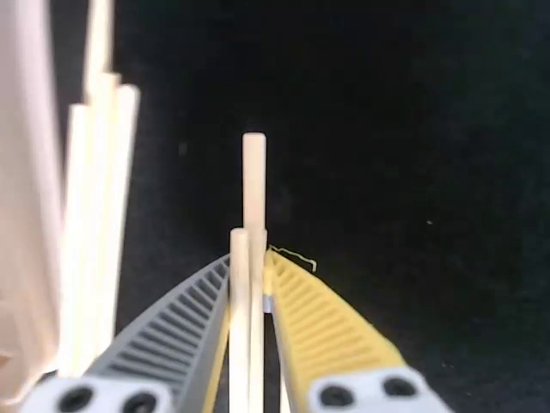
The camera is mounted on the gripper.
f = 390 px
In this picture, how far from the camera is the spot at x=171, y=182?
=> approx. 4.6 inches
Does the spot at x=113, y=362 sit beyond the 2.1 inches mark from the camera? (Y/N)
=> Y
Can you tell how far the spot at x=431, y=328 is from the camera?
=> approx. 4.9 inches
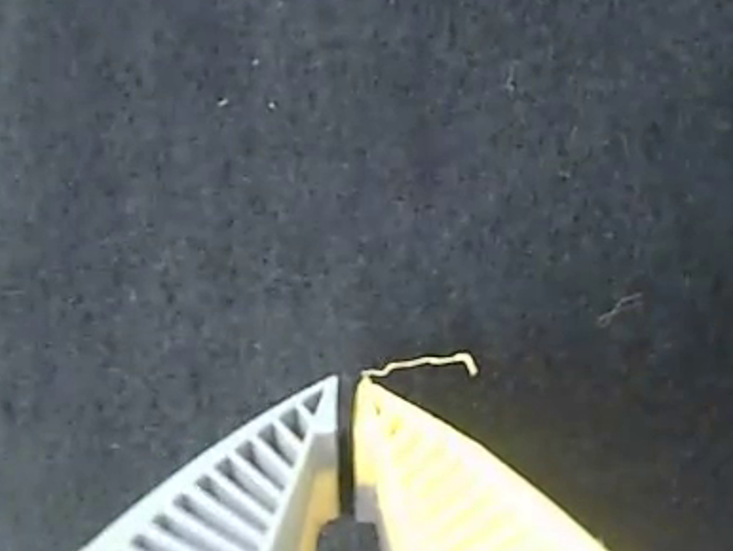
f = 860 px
In this picture, how far from the camera is the spot at x=686, y=103?
=> approx. 5.2 inches
Does the spot at x=107, y=441 sit beyond the 8 inches mark from the camera? (Y/N)
=> N
Can you tell how far the spot at x=602, y=382 is from the camera?
=> approx. 5.2 inches
